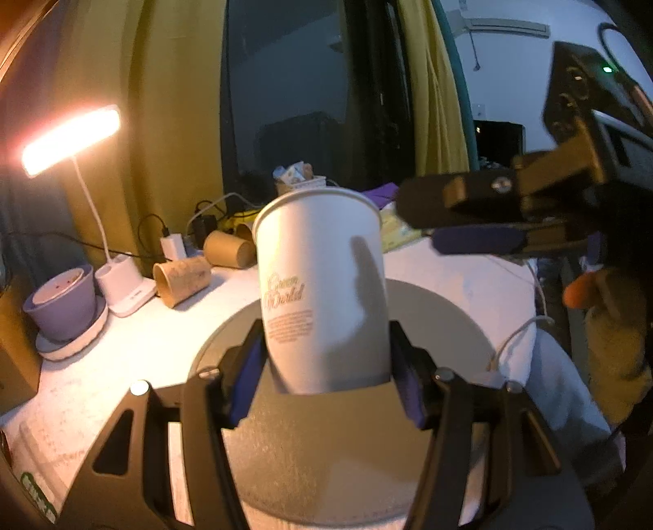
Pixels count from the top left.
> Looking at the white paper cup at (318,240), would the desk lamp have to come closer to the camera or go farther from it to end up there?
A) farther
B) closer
B)
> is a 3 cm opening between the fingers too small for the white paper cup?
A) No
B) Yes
B)
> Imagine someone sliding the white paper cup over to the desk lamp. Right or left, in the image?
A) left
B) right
A)
